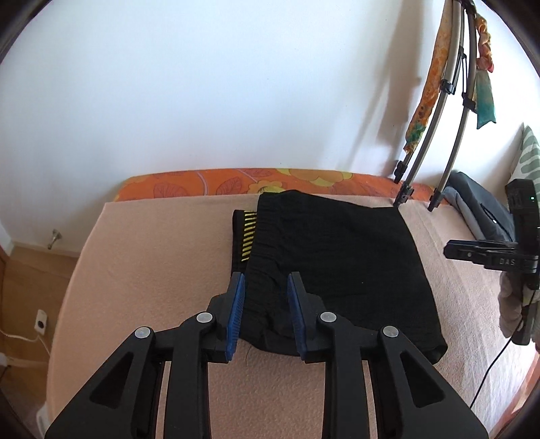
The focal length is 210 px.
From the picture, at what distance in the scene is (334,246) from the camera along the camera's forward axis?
0.24 metres

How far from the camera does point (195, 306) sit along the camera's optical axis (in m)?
0.19

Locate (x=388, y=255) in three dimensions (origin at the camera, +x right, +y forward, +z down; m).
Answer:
(0.158, 0.234, 0.042)

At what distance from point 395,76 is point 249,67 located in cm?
25.6

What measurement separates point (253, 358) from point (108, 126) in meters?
0.44

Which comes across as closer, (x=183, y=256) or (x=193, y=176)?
(x=183, y=256)

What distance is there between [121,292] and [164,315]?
68 millimetres

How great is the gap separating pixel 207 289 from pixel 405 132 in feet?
1.49

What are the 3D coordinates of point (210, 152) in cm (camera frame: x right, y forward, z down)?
(-10.2, 35.6, -13.1)

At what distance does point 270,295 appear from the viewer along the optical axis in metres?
0.19

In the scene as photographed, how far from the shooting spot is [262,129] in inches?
13.06

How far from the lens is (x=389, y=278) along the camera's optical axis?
0.21 meters

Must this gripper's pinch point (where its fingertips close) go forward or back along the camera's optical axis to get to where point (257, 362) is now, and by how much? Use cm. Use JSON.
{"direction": "forward", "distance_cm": 2.7}

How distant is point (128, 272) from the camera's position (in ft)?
0.69

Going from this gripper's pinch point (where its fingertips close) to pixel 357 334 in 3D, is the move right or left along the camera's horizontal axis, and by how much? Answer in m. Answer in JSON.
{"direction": "right", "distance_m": 0.035}

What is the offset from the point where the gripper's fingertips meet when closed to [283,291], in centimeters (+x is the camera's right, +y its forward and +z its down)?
(1.7, 6.2, 3.1)

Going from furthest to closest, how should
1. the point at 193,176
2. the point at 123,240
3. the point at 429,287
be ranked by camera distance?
1. the point at 193,176
2. the point at 123,240
3. the point at 429,287

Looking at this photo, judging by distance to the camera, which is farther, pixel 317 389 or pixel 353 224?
pixel 353 224

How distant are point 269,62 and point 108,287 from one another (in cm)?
38.2

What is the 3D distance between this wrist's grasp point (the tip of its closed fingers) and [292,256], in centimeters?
10.2

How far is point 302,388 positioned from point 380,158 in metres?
0.42

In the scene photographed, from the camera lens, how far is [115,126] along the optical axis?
0.28 m

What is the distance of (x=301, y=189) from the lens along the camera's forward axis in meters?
0.34

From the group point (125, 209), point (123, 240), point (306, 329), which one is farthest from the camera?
point (125, 209)

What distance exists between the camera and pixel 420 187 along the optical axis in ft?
1.33

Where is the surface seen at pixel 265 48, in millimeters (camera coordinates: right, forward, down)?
(-2, 227, -260)
